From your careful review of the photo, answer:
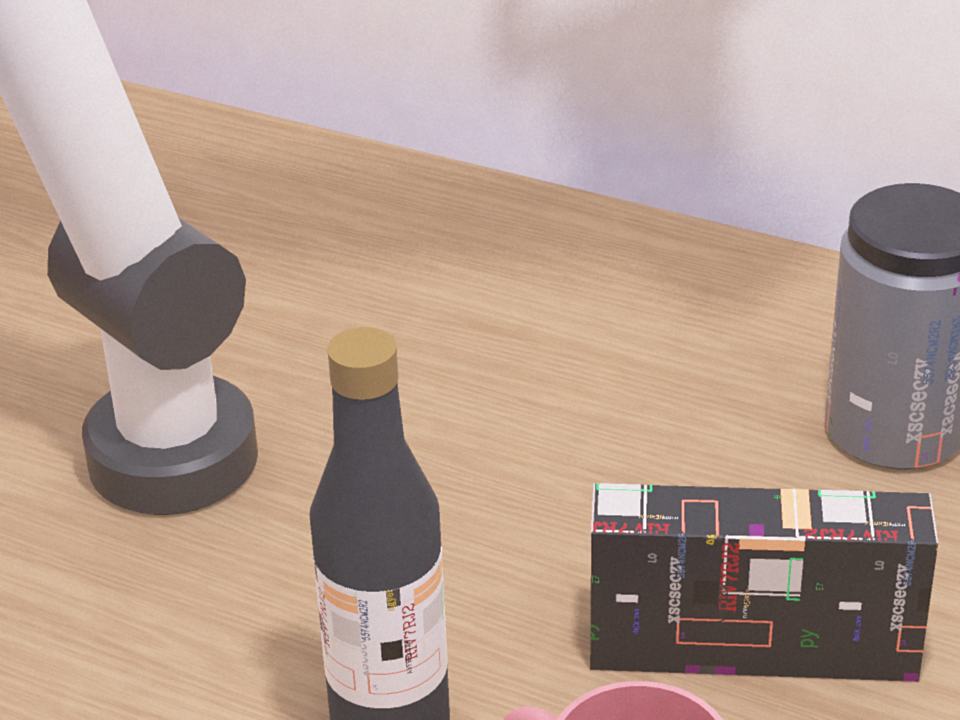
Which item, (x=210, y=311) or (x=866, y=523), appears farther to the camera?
(x=210, y=311)

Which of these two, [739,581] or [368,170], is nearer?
[739,581]

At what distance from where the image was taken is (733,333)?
1281 millimetres

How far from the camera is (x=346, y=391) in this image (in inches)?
34.78

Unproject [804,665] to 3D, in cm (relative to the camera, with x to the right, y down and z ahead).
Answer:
(16.4, 15.4, 103.2)

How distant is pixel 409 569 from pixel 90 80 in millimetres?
288

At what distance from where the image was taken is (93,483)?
45.99 inches

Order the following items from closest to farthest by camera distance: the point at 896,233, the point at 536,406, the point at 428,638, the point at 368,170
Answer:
the point at 428,638
the point at 896,233
the point at 536,406
the point at 368,170

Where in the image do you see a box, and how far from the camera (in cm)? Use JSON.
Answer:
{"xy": [761, 581], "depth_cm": 100.1}

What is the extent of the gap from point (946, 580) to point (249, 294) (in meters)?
0.492

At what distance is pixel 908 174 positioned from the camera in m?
1.378

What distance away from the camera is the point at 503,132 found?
4.981 ft

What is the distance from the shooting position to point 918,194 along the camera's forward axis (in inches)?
44.44

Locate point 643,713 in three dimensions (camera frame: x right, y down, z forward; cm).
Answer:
(7.4, 16.0, 92.3)

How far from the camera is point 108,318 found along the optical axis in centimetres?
108.1

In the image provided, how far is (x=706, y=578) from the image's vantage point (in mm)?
1003

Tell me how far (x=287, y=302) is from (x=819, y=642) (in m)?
0.456

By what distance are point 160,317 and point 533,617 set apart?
0.253 metres

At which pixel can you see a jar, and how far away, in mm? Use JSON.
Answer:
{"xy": [898, 329], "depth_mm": 1107}
